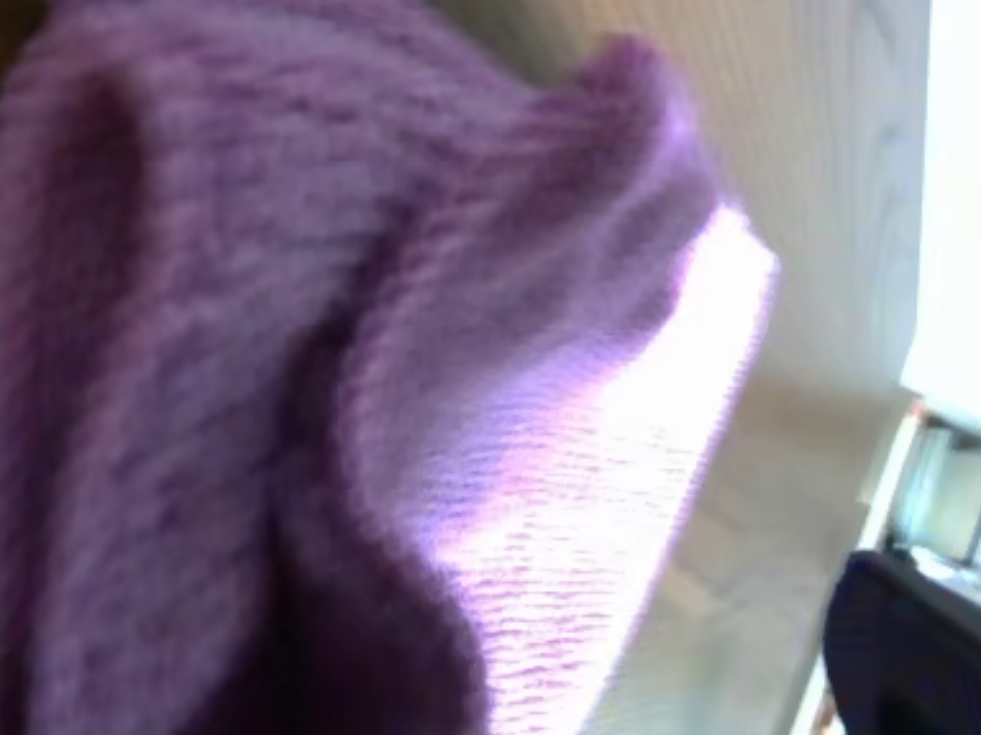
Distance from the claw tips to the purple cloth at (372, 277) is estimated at 1.4 inches.
